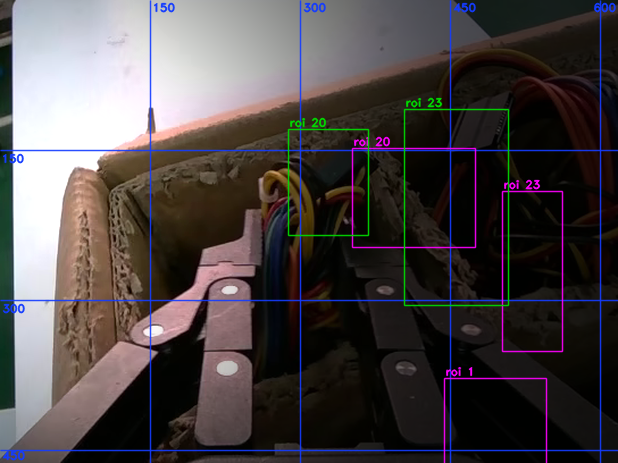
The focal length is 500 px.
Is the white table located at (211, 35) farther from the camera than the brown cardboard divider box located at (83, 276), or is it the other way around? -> The farther one is the white table.
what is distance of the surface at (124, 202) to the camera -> Maybe 16.9 cm.
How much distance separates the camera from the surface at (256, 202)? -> Its depth is about 19.3 cm.
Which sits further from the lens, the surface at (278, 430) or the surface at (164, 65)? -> Farther: the surface at (164, 65)
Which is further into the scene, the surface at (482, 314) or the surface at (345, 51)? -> The surface at (345, 51) is farther.
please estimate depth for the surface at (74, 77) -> Depth: 62.8 cm.
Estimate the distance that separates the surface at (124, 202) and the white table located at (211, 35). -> Around 54.4 cm, point to point.
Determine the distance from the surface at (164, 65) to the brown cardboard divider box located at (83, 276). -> My estimate is 55.5 cm.
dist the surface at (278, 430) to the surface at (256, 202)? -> It's about 8.7 cm.
